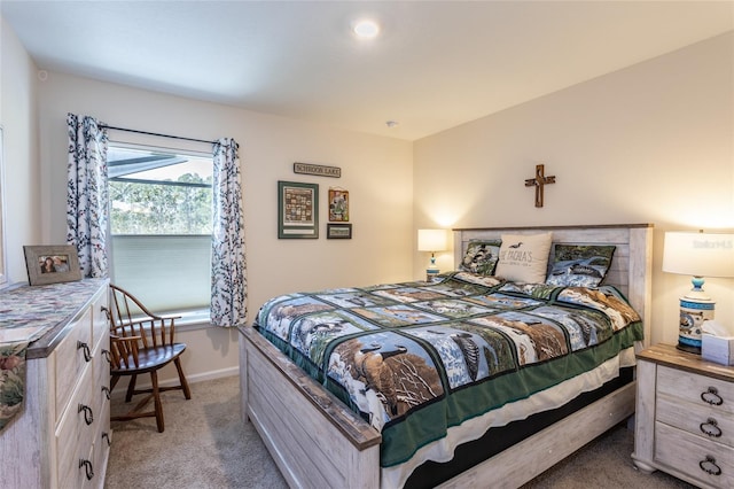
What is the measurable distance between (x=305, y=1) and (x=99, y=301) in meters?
1.90

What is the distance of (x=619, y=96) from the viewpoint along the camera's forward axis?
259 centimetres

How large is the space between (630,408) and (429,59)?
267 cm

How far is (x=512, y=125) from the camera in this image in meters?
3.31

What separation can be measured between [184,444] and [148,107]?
260 centimetres

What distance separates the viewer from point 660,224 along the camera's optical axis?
7.90ft

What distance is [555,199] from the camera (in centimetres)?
302

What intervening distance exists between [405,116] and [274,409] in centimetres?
290

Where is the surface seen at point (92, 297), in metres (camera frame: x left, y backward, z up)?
(1.24, -1.58, -0.24)

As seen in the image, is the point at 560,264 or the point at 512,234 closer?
the point at 560,264

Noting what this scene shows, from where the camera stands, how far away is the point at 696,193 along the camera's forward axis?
88.3 inches

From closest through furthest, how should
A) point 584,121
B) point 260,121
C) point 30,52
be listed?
point 30,52
point 584,121
point 260,121

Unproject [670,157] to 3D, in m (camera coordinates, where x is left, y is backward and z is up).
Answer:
(-2.05, -2.36, 0.59)

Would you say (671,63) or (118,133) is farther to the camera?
(118,133)

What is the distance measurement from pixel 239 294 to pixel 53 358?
227cm

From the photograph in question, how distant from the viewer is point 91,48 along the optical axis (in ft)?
7.41

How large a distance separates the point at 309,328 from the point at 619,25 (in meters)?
2.47

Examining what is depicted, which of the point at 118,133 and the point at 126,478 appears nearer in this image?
the point at 126,478

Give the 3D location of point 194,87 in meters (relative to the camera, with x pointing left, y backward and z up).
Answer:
(1.41, -2.86, 1.28)

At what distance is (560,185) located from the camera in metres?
2.98

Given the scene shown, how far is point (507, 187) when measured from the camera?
3387mm

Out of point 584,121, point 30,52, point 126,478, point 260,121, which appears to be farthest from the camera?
point 260,121

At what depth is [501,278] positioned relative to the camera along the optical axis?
9.80 feet
